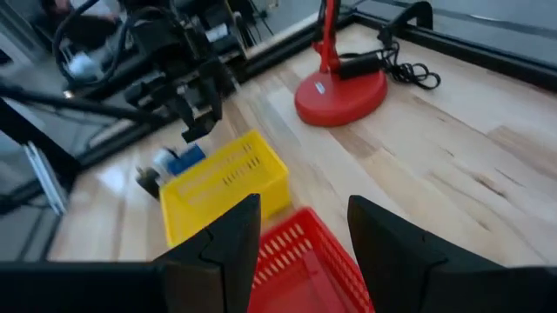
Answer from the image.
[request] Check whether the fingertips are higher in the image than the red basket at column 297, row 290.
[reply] Yes.
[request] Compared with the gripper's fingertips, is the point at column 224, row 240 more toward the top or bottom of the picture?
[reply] Bottom.
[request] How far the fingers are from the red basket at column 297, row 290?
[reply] 197 mm.
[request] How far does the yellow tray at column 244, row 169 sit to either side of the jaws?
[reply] 59 mm left.
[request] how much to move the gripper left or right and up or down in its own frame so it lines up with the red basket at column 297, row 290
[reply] 7 mm right and 160 mm down.
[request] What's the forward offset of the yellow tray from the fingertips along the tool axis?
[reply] 281 mm.
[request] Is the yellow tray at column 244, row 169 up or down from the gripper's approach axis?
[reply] Down.
